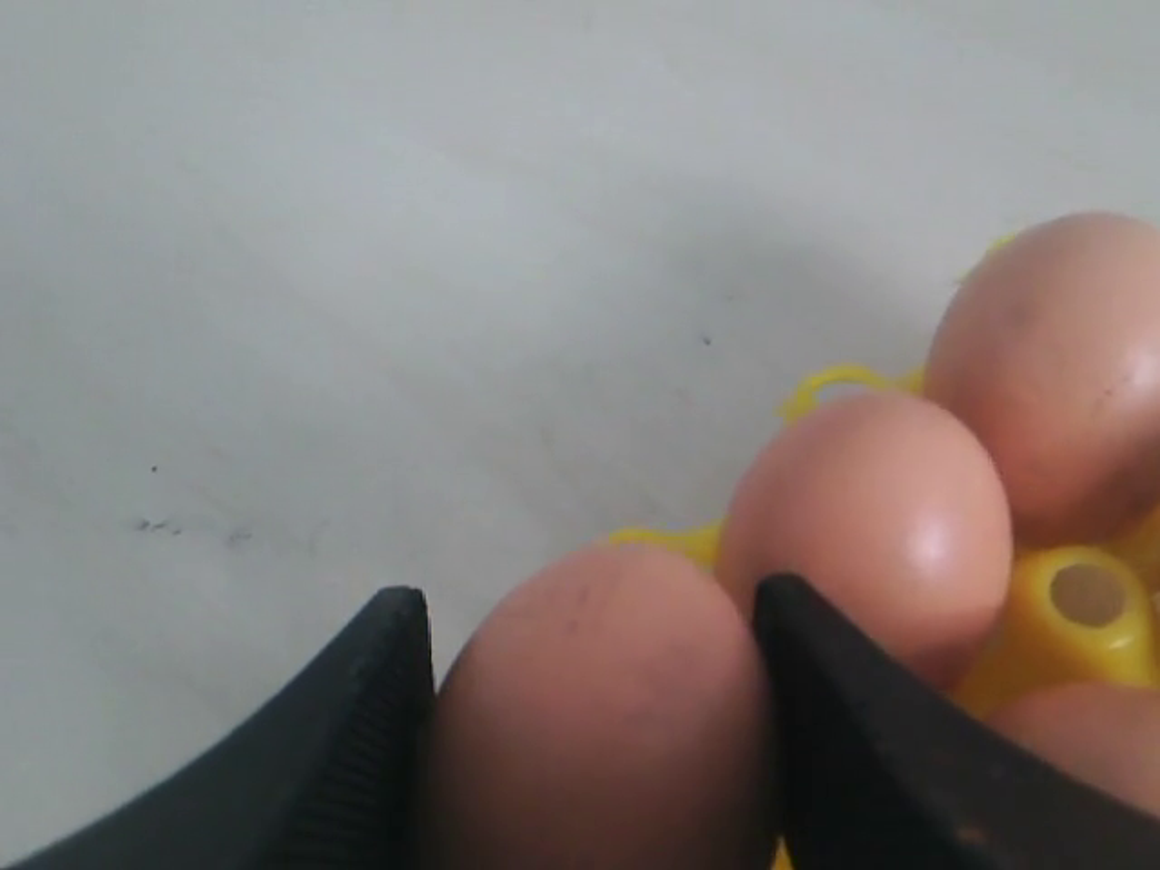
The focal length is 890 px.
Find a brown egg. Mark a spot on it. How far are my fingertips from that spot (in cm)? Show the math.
Where the fingertips would meet: at (588, 650), depth ≈ 12.0 cm
Brown egg: at (602, 729), depth ≈ 9.0 cm
Forward = object depth − fingertip depth = 9.0 − 12.0 = -3.0 cm
Right of the fingertips ≈ 0.1 cm
Down from the fingertips ≈ -0.1 cm
Total distance = √(forward² + right² + down²) = √((-3.0)² + 0.1² + (-0.1)²) = 3.0 cm
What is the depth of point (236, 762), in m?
0.077
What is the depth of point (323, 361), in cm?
25.4
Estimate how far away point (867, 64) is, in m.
0.265
